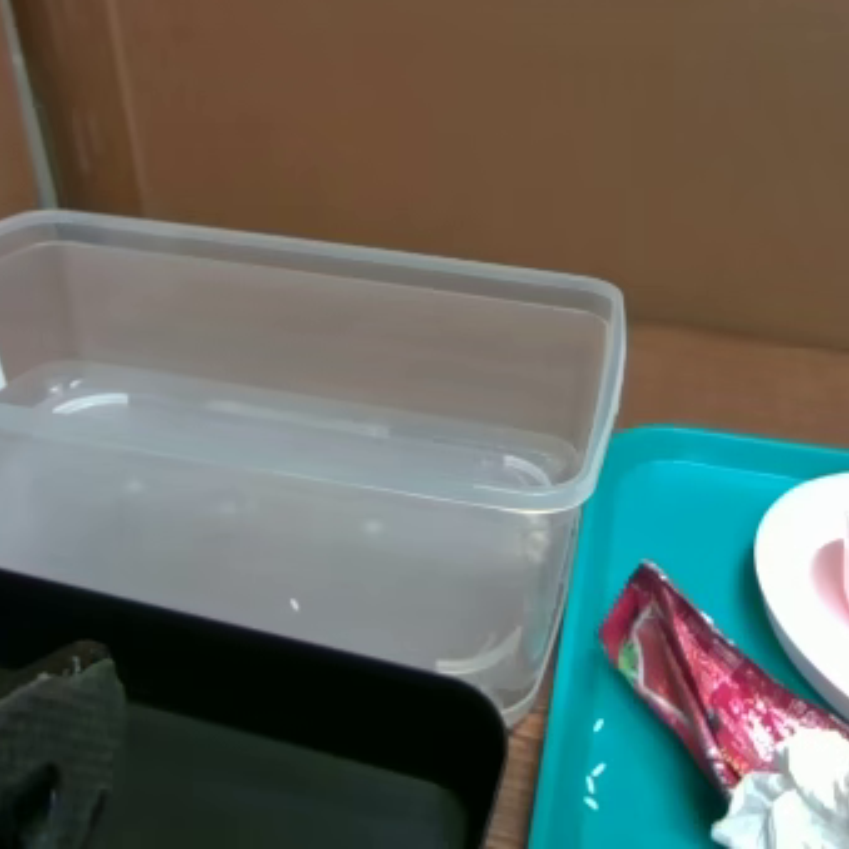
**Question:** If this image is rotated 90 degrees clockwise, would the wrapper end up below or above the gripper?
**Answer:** Below

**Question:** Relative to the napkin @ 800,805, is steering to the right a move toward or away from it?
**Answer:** Toward

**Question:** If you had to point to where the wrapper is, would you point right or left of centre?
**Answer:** Right

